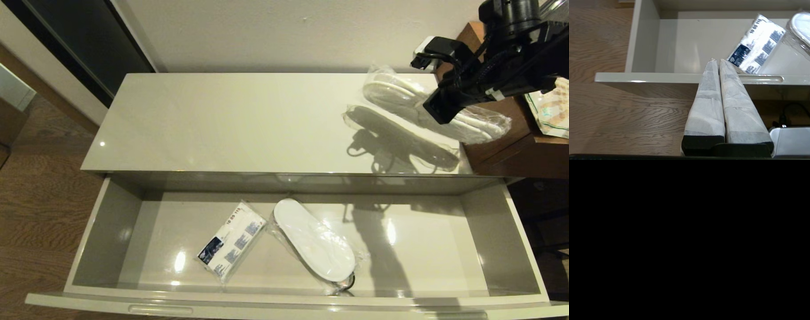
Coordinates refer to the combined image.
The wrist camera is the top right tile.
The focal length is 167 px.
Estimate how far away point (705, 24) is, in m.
0.552
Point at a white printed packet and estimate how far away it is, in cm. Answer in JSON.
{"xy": [756, 46], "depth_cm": 48.2}
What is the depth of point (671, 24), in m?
0.557
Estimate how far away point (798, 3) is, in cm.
51.7
